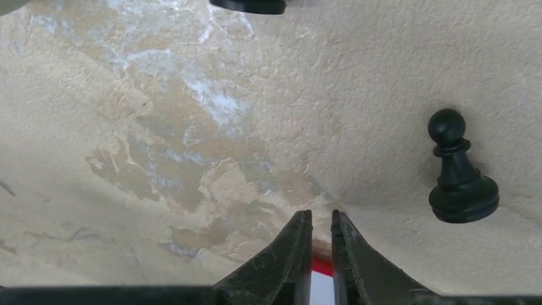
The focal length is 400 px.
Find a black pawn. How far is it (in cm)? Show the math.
Location: (464, 195)
Endpoints: (463, 117), (464, 222)
Size in the image = √((464 − 463)² + (222 − 117)²) = 105 px
True size ≈ 3.1 cm
Distance from the camera = focal length × true size ÷ size in the image = 400 × 3.1 ÷ 105 = 11.8 cm
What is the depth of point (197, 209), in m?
0.188
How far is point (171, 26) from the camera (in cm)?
13.2
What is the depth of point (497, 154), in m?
0.126
